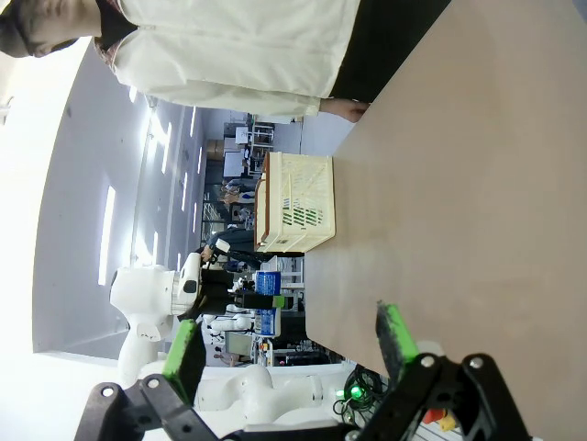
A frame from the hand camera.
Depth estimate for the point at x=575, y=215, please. Its depth is about 23.7 cm.
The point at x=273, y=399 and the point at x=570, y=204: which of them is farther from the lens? The farther one is the point at x=273, y=399.
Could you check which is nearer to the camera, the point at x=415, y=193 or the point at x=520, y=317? It looks like the point at x=520, y=317 is nearer.
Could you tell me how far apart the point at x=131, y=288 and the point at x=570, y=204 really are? Approximately 67.2 cm.
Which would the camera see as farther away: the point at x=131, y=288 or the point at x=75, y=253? The point at x=75, y=253 is farther.
